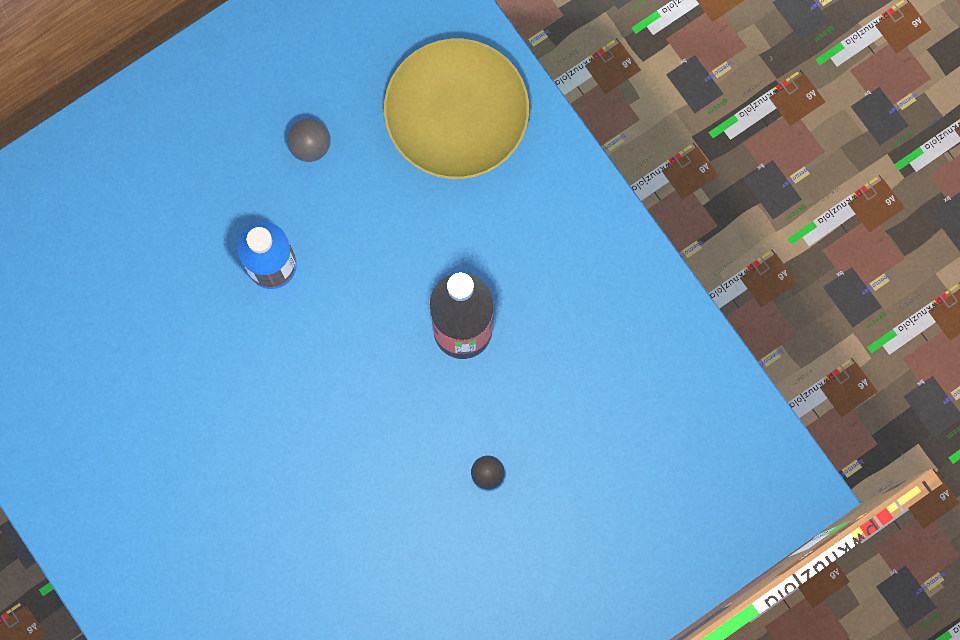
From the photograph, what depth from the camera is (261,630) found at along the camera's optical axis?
8.458ft

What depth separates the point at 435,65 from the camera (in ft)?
8.822

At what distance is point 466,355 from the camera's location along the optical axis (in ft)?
8.568

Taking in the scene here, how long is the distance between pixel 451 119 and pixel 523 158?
10.7 centimetres

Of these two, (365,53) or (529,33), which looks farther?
(529,33)

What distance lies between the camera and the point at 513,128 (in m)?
2.669

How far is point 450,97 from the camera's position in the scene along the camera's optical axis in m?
2.694

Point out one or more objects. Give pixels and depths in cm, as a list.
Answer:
- ball (487,472): 257.0 cm
- bottle (462,315): 242.0 cm

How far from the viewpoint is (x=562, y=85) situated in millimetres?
3465

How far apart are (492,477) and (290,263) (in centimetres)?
37.1

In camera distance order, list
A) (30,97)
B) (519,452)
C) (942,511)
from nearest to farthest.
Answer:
(519,452) → (30,97) → (942,511)

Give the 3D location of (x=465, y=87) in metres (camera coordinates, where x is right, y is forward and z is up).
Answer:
(-0.019, 2.696, 0.305)

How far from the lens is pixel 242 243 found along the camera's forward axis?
8.333 feet

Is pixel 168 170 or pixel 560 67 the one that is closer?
pixel 168 170

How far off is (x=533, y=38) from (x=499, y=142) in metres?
0.845

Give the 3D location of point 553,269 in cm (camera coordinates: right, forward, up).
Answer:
(9.5, 265.8, 6.5)

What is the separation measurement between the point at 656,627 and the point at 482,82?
740 millimetres

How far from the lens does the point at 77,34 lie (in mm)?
2708
